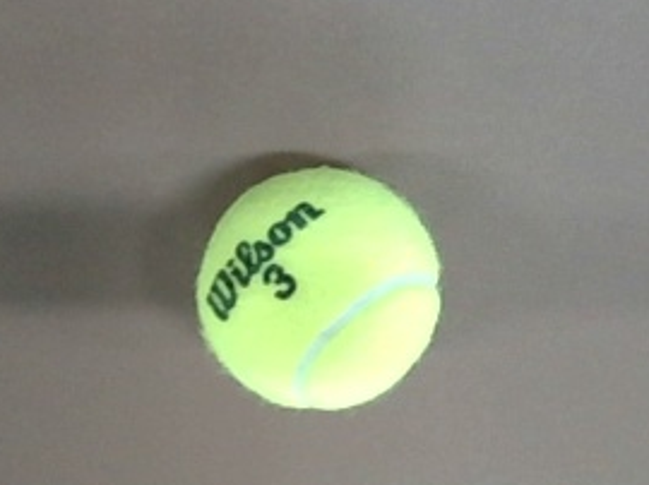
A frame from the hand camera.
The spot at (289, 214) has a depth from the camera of 24 cm.
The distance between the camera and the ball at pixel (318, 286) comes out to 23 cm.
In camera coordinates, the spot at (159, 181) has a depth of 28 cm.
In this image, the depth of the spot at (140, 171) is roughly 28 cm.
